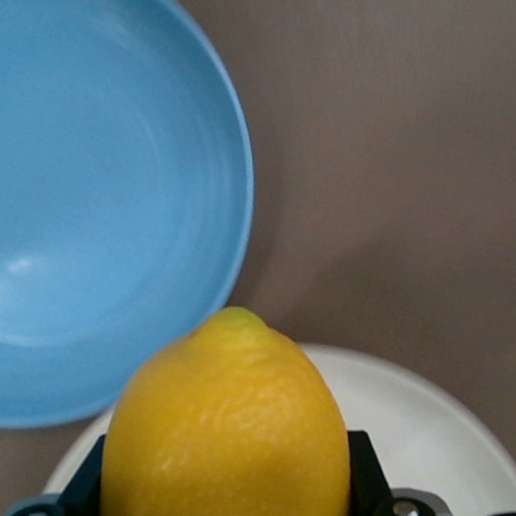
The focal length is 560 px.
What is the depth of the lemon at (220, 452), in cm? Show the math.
Physical size ~ 6.2 cm
Endpoints: (105, 452), (348, 452)
Size in pixels = 348 - 105 = 243 px
Distance = focal length * physical size / size in pixels = 560 * 6.2 / 243 = 14.3 cm
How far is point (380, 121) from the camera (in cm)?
25.6
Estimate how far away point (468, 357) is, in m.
0.262
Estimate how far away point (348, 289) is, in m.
0.260
